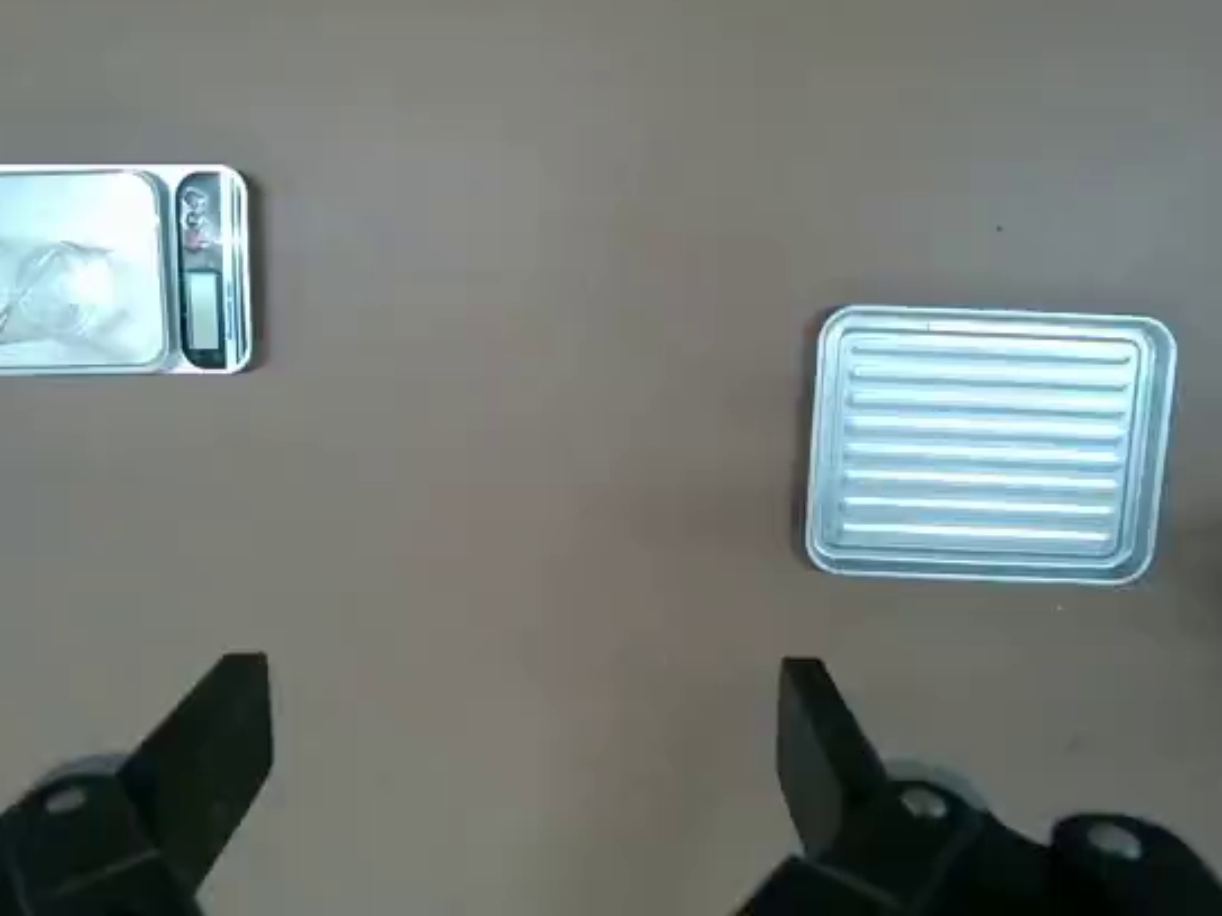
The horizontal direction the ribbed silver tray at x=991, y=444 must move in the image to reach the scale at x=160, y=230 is left.
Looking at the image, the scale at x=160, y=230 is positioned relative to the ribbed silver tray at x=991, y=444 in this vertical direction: up.
